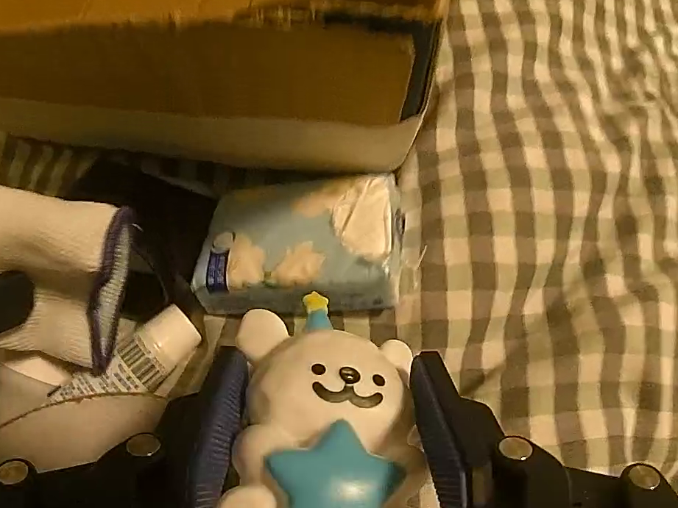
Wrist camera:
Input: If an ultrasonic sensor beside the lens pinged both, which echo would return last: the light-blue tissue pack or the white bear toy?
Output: the light-blue tissue pack
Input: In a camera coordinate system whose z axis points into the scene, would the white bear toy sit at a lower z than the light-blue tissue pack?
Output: yes
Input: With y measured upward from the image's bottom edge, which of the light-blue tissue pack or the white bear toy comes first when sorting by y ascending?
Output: the white bear toy
